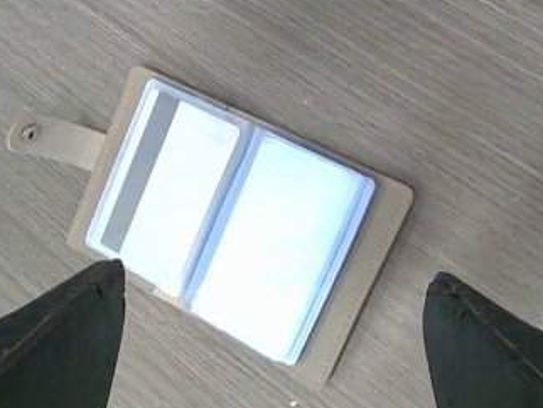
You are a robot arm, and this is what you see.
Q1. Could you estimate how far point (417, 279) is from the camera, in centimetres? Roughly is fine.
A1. 30 centimeters

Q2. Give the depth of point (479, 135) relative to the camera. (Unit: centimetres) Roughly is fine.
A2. 29 centimeters

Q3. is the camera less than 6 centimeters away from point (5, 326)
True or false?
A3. False

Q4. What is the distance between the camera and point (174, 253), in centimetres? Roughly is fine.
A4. 33 centimeters

